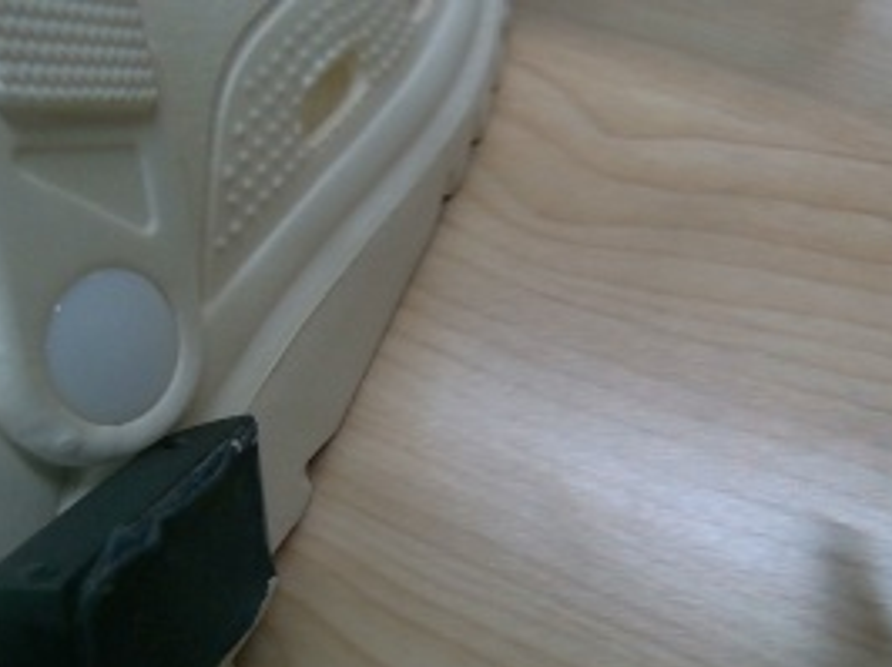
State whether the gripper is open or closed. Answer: It can't be told from this view, as no pair of fingers is visible.
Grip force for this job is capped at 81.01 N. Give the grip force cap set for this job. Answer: 81.01 N
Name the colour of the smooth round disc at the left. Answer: Pale grey
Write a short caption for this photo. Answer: Cream clog-style shoe on wood-grain surface
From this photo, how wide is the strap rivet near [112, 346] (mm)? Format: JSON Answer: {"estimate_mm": 13}
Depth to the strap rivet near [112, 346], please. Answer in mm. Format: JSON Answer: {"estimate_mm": 67}
